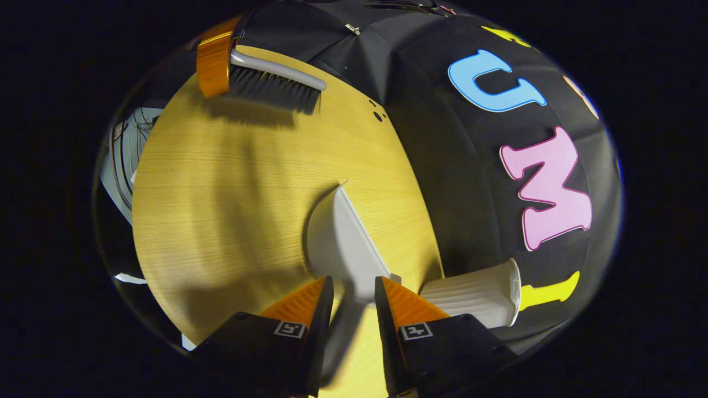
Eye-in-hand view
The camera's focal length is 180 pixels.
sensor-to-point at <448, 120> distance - 0.524m
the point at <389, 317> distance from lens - 0.080m
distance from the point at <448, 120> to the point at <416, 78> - 0.262m
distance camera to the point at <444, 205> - 0.627m
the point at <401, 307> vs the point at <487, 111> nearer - the point at <401, 307>
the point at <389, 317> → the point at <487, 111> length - 0.673m
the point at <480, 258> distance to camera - 0.522m
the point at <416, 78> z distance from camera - 0.538m
